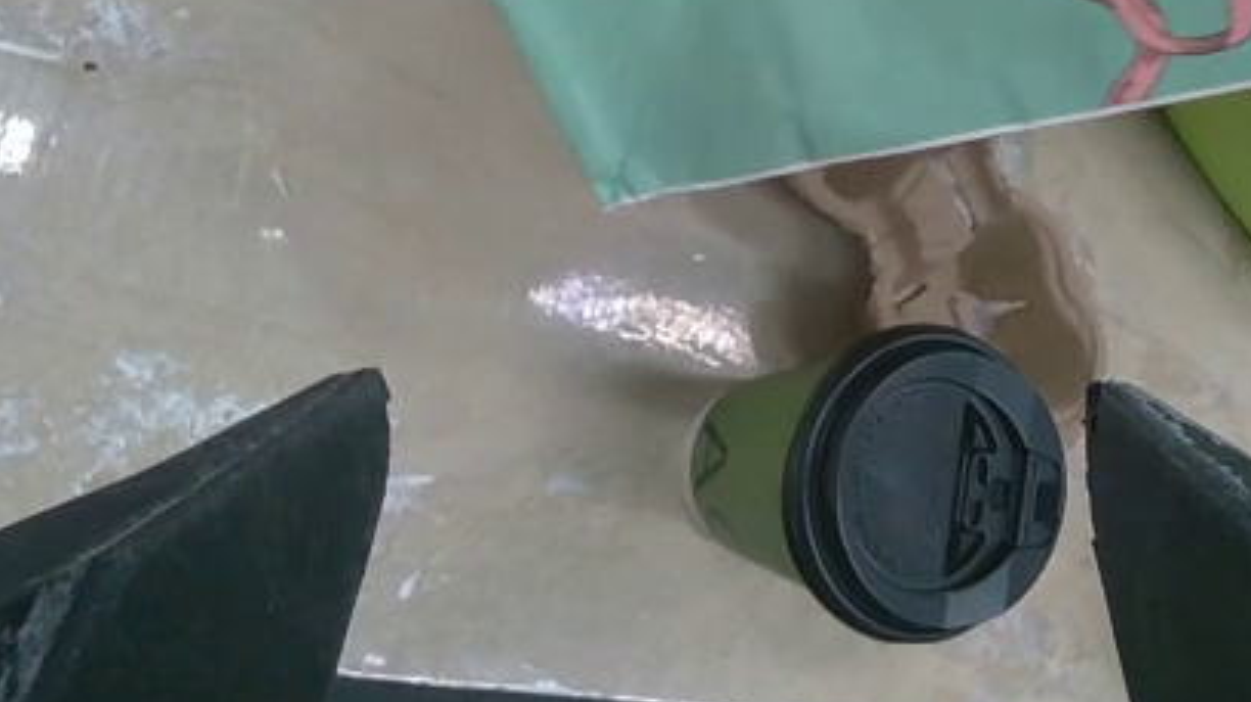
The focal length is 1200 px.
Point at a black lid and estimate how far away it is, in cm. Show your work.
Location: (924, 470)
Edges: (924, 326), (924, 639)
Apparent span = 639 - 326 = 313 px
Real span: about 8.7 cm
Distance = focal length * real span / apparent span = 1200 * 8.7 / 313 = 33.4 cm
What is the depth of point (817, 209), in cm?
47.1
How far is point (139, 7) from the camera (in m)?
0.358
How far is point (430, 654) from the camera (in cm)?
37.4
